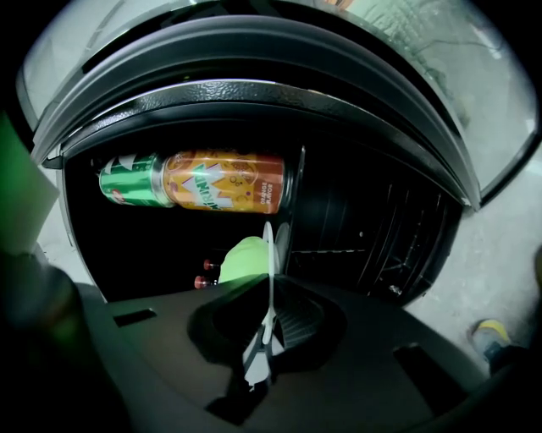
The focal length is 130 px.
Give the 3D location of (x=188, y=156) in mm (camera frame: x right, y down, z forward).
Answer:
(-66, -45, 86)

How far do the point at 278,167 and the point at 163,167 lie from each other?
0.096m

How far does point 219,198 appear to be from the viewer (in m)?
0.095

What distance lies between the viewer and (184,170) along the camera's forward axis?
0.085m

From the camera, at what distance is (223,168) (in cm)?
8.7

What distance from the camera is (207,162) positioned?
8.6cm

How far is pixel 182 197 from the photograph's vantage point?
3.72 inches

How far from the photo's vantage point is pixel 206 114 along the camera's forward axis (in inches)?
2.37

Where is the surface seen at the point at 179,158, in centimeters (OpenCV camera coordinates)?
(-7.4, -4.5, 8.5)

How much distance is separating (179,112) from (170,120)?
0.038 ft

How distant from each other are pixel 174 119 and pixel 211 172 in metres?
0.045

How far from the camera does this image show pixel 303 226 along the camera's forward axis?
39.7 centimetres

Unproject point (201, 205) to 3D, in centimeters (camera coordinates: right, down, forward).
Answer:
(-5.9, -0.8, 10.1)

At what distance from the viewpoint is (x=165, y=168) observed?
0.280 feet

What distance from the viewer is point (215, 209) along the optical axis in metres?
0.106
